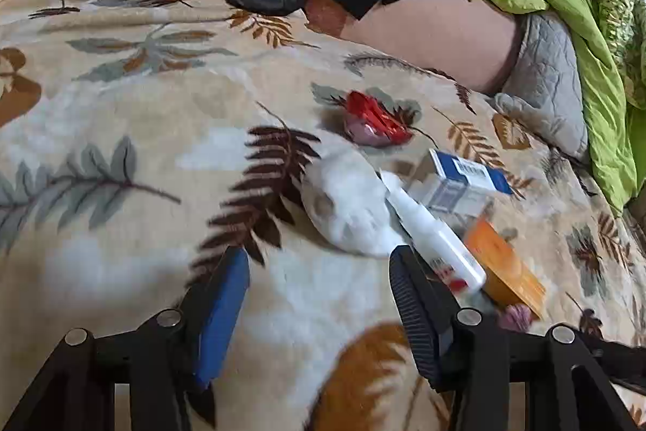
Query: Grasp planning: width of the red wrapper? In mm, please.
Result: 42 mm
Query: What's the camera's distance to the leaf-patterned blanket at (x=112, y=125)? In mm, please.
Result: 182 mm
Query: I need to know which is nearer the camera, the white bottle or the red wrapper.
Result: the white bottle
